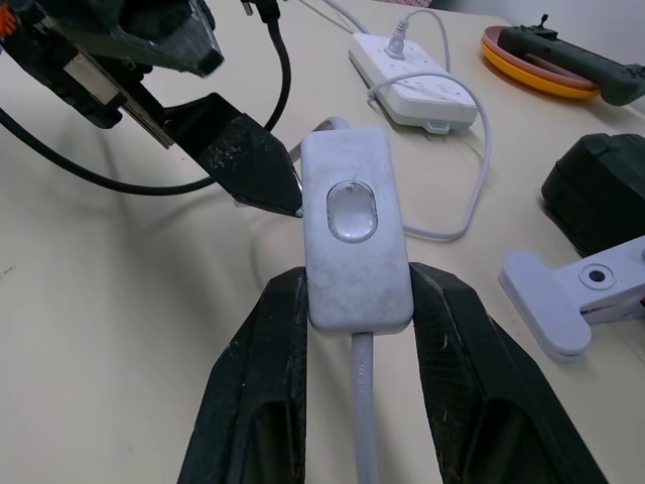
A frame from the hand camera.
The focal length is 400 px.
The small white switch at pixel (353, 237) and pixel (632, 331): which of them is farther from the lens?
pixel (632, 331)
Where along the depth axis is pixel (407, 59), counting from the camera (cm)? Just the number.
42.7
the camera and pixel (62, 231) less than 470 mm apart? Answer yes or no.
yes
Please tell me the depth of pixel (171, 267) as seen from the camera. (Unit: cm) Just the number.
21.6
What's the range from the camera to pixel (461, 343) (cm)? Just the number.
6.6
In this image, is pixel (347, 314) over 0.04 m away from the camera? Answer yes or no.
yes
